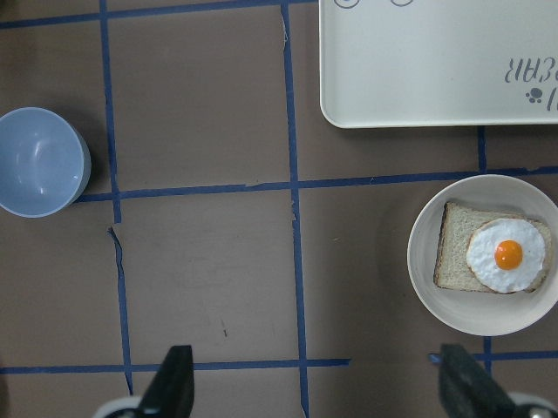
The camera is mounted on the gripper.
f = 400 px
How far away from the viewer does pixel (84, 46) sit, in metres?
0.537 m or so.
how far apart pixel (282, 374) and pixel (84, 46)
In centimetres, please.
About 51.4 cm apart.
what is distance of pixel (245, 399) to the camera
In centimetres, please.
Looks like 54.7 cm.
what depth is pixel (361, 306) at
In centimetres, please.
Pixel (361, 306) sits about 53.2 cm away.
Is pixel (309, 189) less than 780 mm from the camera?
Yes
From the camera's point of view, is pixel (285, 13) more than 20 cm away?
Yes
